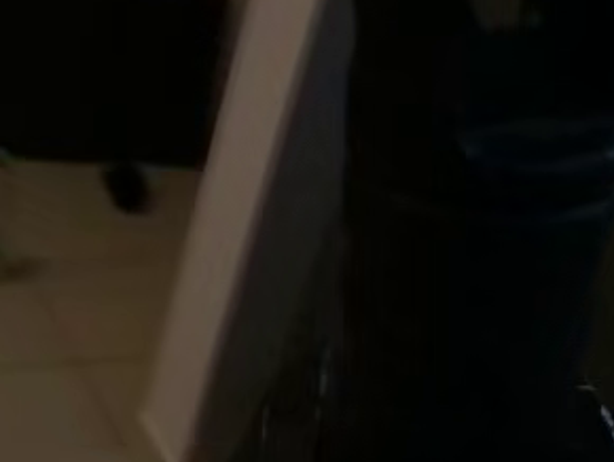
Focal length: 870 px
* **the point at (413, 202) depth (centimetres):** 6
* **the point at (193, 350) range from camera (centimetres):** 111
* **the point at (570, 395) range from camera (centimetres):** 7
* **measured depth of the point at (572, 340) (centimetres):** 7
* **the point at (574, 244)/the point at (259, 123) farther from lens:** point at (259, 123)
